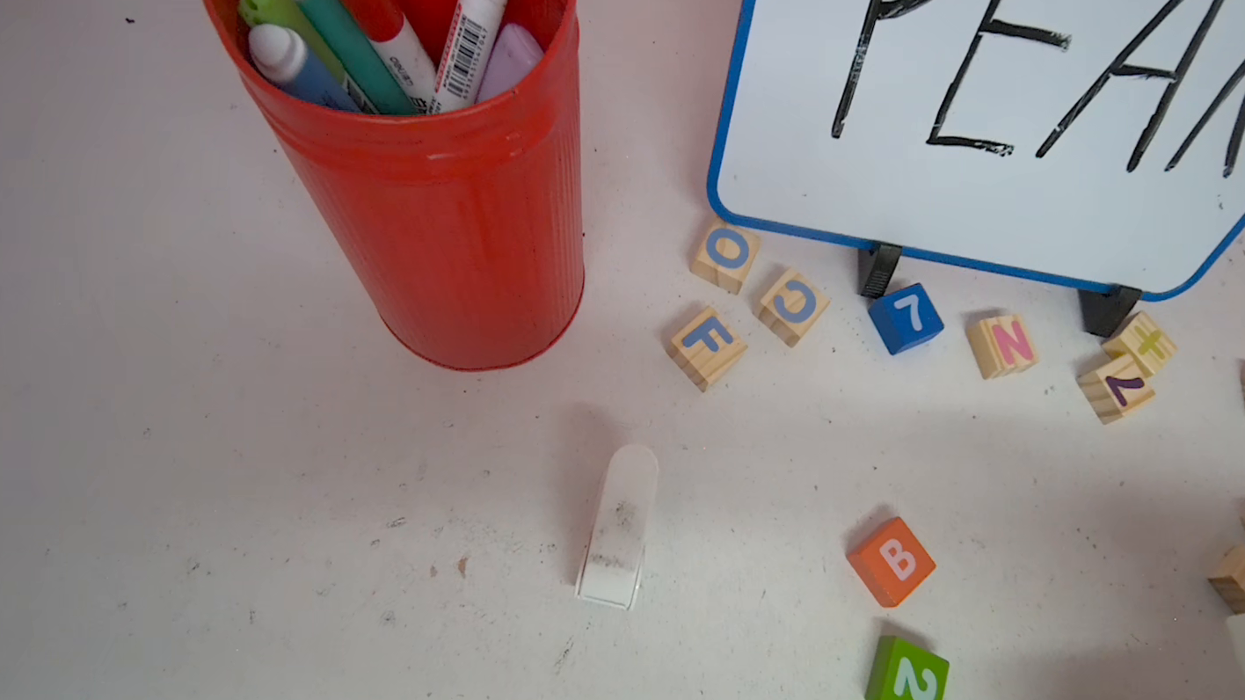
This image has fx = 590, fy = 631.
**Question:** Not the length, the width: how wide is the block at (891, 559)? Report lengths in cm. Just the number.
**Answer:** 3.3

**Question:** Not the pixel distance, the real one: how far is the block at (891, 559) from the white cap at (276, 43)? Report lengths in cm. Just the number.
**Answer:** 30.2

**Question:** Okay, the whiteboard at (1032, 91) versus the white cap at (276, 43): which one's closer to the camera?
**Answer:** white cap

